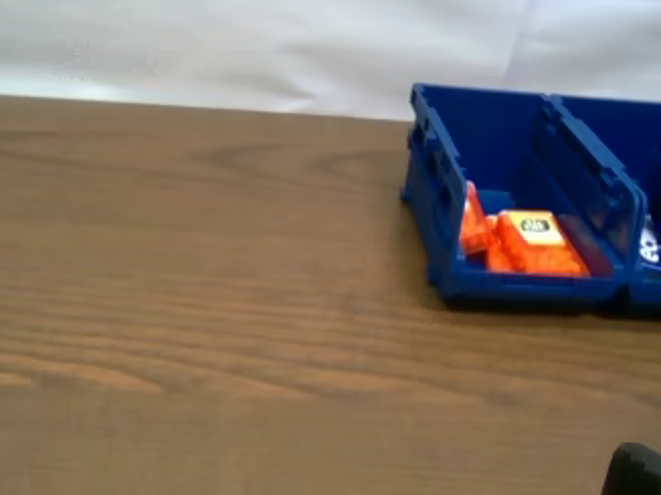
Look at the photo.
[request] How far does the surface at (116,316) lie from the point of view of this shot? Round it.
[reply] It's about 36 centimeters away.
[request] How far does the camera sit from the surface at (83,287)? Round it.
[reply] The surface at (83,287) sits about 37 centimeters away.
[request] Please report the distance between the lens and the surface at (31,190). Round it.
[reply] About 45 centimeters from the camera.
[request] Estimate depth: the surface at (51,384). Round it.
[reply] Maybe 31 centimeters.
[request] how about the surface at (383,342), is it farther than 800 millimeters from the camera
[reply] nope
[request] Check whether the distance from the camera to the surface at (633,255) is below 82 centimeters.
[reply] yep
